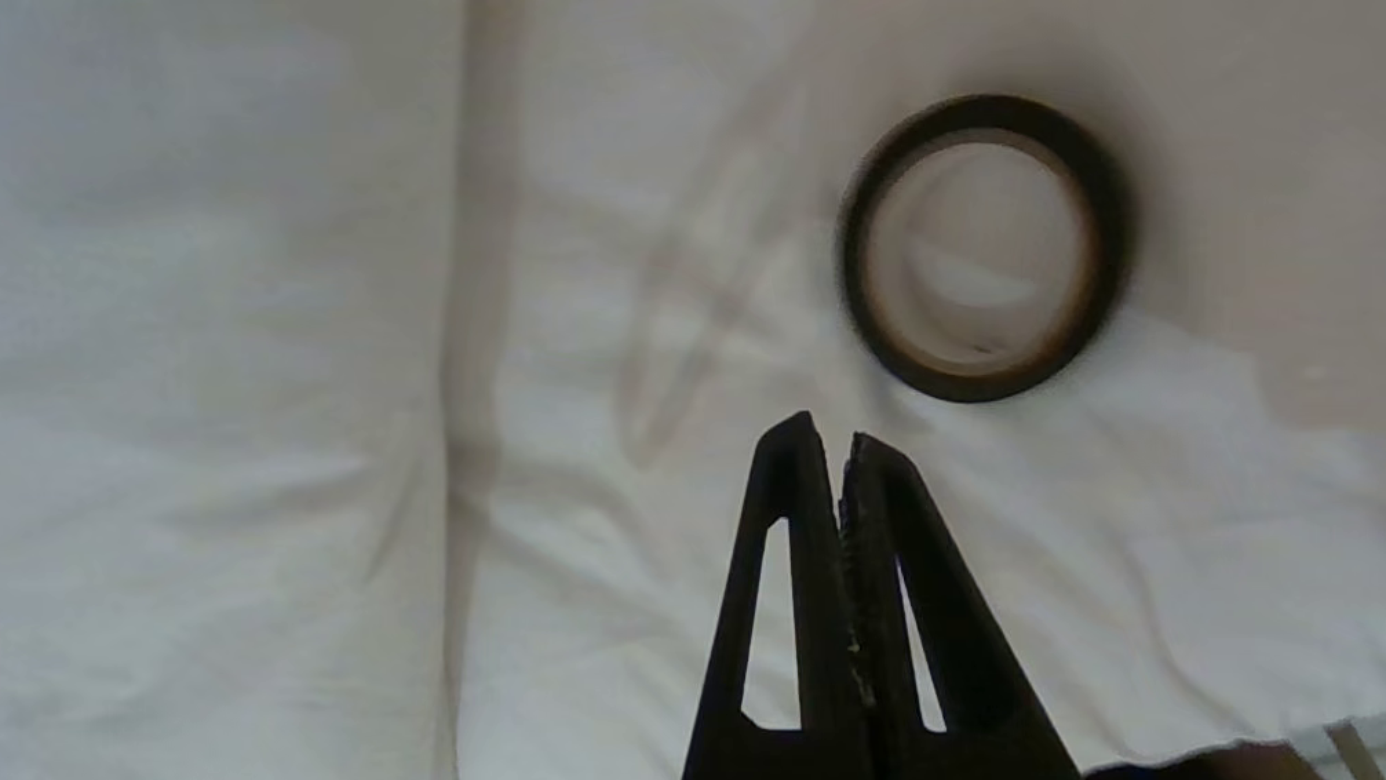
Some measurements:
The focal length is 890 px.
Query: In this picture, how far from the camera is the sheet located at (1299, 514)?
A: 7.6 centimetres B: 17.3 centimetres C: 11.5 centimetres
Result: B
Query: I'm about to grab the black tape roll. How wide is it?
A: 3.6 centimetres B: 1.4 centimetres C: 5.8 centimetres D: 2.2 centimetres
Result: C
